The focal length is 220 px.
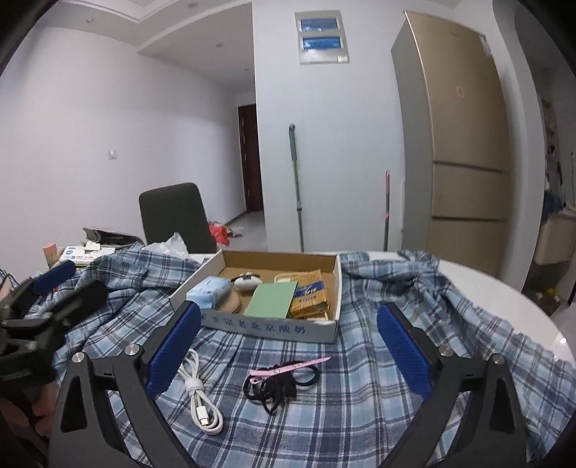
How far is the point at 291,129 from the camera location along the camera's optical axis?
4.220ft

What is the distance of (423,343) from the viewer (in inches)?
2.66

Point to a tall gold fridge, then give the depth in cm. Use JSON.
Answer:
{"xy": [464, 144], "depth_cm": 68.1}

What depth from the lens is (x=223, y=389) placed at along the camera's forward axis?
0.190 meters

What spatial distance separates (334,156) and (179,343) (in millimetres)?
1398

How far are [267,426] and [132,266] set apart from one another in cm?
38.3

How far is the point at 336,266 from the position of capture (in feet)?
1.246

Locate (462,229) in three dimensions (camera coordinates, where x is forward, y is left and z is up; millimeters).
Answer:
(814, -835, 54)

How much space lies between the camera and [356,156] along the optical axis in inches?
50.17

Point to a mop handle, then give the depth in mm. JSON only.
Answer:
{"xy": [297, 190], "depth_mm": 1410}

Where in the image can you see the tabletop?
(504,288)

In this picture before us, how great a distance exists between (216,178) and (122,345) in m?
3.320

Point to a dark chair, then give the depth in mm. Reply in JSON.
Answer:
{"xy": [175, 216], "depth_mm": 1059}

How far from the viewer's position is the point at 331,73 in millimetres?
1110

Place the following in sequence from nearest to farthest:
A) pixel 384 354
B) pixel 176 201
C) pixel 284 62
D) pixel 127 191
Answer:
pixel 384 354 → pixel 176 201 → pixel 284 62 → pixel 127 191

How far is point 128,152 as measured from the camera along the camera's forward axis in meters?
1.530

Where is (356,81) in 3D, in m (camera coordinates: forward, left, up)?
(1.097, -0.442, 1.015)

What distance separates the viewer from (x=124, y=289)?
0.336m

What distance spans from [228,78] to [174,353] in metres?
3.893

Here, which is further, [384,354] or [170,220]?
[170,220]

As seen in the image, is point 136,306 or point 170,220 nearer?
point 136,306
